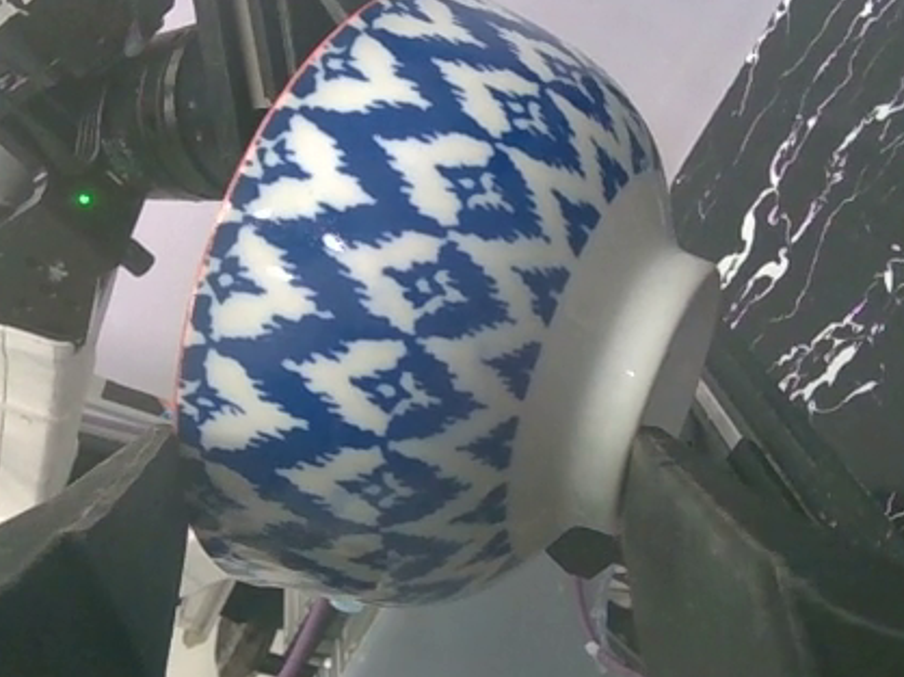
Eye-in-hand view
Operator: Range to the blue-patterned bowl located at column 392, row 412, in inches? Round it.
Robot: 5 inches.
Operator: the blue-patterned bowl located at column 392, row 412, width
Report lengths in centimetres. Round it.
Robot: 7 centimetres.
